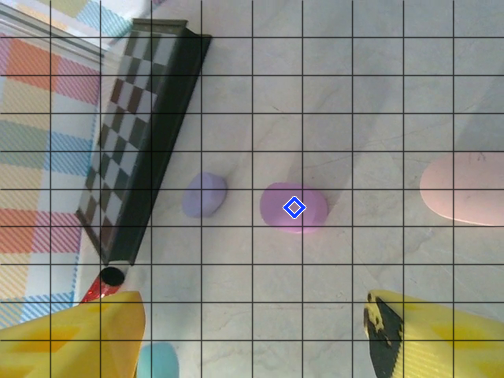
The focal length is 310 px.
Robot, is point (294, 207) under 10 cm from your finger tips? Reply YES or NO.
NO
